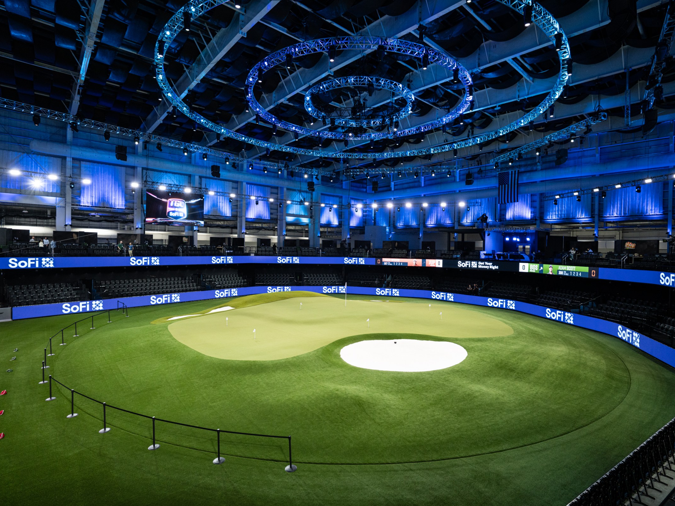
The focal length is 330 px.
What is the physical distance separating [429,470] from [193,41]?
25.3m

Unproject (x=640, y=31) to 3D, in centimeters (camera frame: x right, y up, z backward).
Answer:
(1491, 1092, -1586)

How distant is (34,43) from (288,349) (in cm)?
2392

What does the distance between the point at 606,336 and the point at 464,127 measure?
786 inches

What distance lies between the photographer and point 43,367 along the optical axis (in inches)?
594

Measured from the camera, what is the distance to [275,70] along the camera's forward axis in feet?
77.5

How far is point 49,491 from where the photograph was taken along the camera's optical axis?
8035mm

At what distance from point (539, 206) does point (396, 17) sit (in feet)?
108

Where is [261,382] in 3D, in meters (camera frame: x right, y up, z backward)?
(-3.31, -5.71, -14.69)

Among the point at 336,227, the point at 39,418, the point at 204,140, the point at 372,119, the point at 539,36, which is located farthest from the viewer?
the point at 336,227

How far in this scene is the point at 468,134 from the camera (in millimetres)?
32158

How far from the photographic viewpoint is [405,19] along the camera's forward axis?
16.6 metres

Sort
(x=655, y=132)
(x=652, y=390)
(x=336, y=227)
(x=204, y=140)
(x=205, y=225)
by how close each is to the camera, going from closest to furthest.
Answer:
1. (x=652, y=390)
2. (x=655, y=132)
3. (x=204, y=140)
4. (x=205, y=225)
5. (x=336, y=227)

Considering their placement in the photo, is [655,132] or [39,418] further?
[655,132]

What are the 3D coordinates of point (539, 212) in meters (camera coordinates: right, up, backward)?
(25.38, 5.05, -40.78)

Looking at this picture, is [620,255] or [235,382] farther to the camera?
[620,255]

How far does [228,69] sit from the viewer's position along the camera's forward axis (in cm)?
2258

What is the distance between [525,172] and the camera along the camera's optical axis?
3820cm

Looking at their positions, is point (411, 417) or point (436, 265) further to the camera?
point (436, 265)

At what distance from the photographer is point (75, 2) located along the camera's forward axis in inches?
668

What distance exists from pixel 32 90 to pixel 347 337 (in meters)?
32.5

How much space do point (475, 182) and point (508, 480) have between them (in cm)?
3982

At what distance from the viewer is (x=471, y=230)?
47171mm
